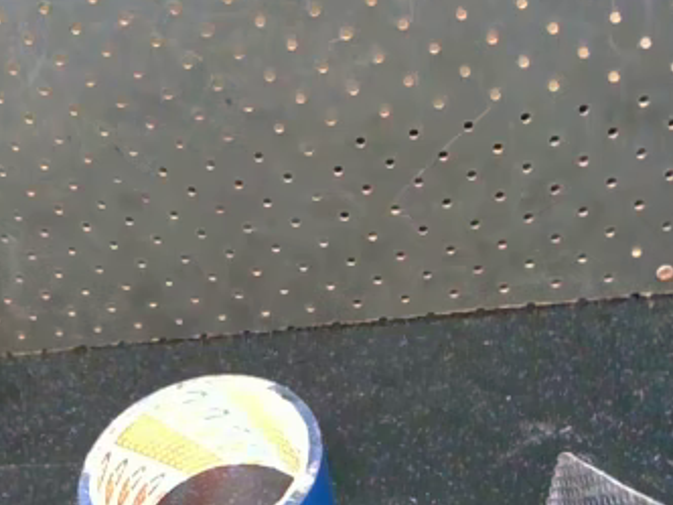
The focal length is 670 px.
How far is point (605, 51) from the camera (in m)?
0.291
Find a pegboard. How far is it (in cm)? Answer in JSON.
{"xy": [365, 106], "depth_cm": 31.9}
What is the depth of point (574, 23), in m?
0.288
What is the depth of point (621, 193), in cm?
31.8
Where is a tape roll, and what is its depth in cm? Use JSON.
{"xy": [203, 491], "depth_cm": 28.8}
